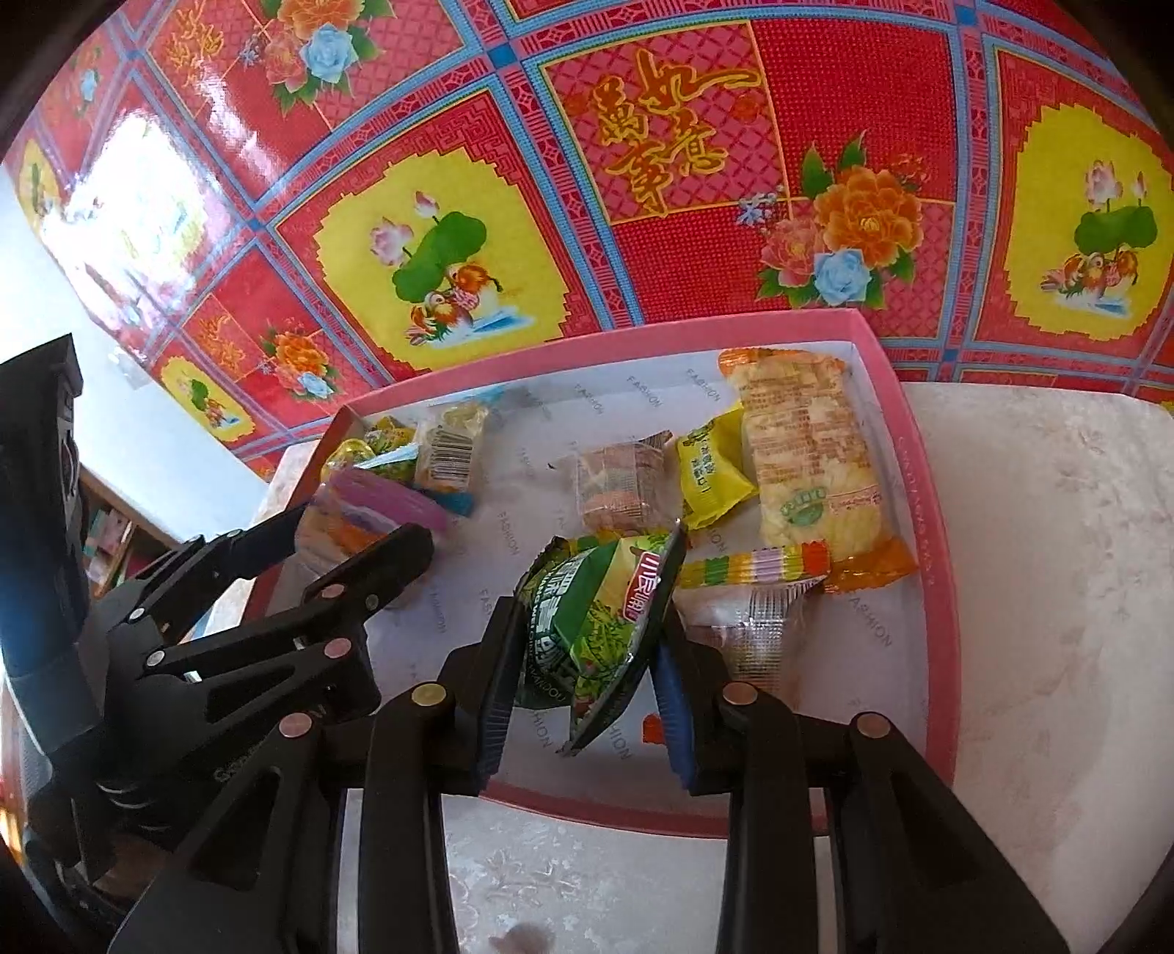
Determine the distance from the yellow snack at (715, 485) to the pink tray at (841, 326). Answer in mm. Digits only. 88
The pink tray at (841, 326) — depth, in mm? Digits only. 150
Tell me how wide the yellow snack at (715, 485) is. Answer in mm. Digits only. 22
How far into the scene is the yellow snack at (715, 485), counting from the camera, in mm? Digits only. 142
